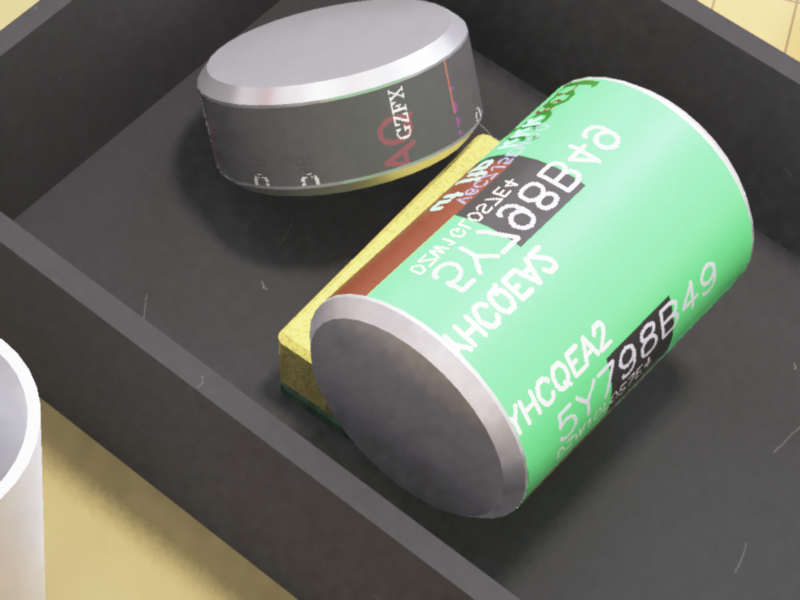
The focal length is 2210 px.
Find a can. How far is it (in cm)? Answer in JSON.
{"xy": [341, 97], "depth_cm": 64.4}
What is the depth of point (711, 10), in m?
0.662
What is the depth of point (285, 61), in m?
0.671
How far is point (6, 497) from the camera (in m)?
0.532
